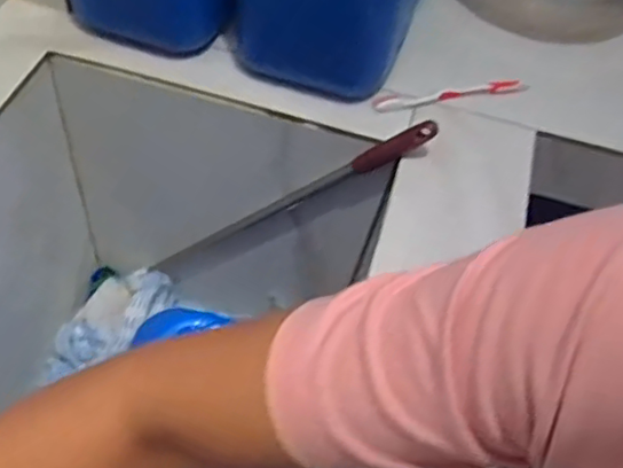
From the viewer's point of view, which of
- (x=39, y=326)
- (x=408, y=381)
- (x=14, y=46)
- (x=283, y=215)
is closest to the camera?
(x=408, y=381)

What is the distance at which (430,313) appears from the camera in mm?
245

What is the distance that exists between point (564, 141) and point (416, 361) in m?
0.647

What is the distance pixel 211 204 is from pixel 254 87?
0.183 metres

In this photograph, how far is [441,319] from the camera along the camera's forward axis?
0.243 meters

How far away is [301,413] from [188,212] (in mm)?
663

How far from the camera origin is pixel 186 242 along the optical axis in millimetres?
952

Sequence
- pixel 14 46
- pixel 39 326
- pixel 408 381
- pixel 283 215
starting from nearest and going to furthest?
pixel 408 381 < pixel 14 46 < pixel 283 215 < pixel 39 326

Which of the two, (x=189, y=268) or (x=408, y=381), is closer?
(x=408, y=381)

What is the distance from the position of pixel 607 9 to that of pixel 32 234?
795mm

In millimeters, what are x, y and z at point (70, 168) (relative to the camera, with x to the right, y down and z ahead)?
(-305, -83, 880)

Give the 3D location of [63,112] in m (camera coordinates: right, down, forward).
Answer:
(-0.291, -0.142, 0.816)

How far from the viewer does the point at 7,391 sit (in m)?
0.946

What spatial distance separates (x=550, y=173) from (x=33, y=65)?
0.610m

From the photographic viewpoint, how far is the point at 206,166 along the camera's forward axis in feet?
2.739

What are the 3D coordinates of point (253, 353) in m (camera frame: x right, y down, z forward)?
(-0.026, 0.054, 0.316)

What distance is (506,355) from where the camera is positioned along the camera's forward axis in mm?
225

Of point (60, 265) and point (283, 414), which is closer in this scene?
point (283, 414)

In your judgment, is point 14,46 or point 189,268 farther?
point 189,268

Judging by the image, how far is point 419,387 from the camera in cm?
24.7

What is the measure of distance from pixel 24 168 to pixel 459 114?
0.528m

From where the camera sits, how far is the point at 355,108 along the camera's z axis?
76.6cm

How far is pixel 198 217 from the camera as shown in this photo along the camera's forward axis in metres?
0.906
